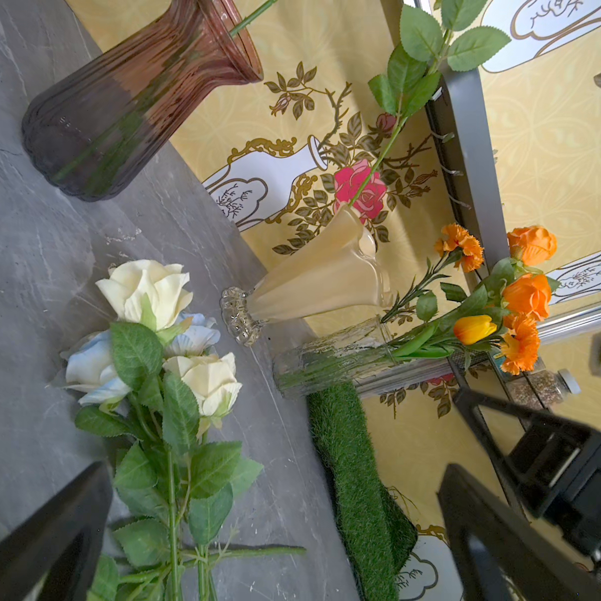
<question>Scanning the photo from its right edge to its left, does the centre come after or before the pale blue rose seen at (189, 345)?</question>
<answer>before</answer>
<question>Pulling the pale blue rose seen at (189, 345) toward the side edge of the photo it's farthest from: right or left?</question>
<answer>right</answer>
